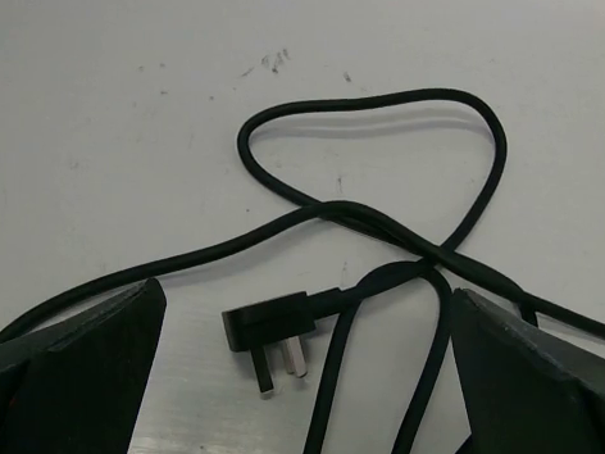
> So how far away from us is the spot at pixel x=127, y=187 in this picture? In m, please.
0.265 m
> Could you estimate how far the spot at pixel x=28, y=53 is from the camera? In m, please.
0.311 m
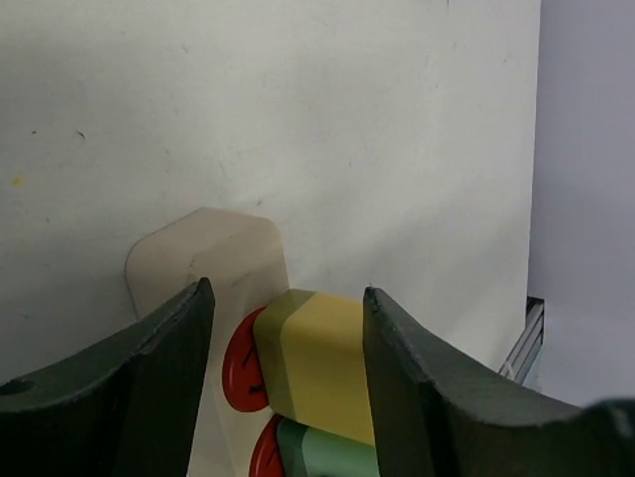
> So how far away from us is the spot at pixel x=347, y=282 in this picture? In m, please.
0.281 m
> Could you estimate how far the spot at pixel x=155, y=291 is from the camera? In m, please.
0.158 m
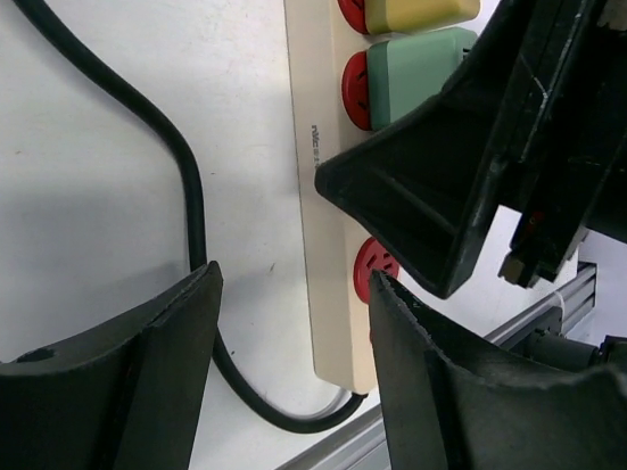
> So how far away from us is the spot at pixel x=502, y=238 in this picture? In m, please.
0.418 m
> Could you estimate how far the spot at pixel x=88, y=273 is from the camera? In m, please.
0.161 m
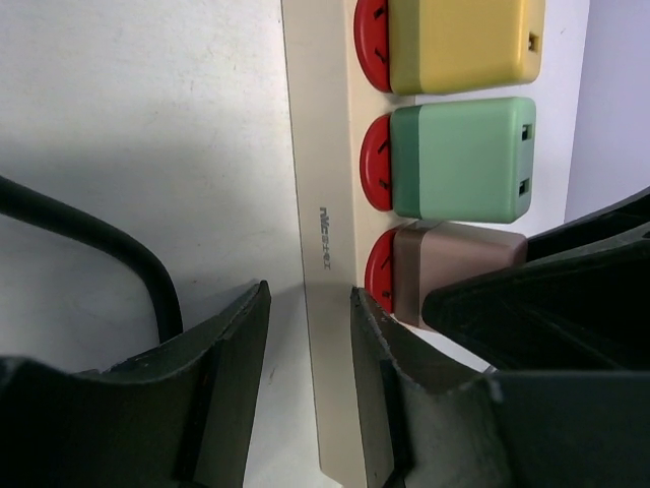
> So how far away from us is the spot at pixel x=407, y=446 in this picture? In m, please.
0.060 m
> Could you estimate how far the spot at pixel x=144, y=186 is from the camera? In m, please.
0.114 m
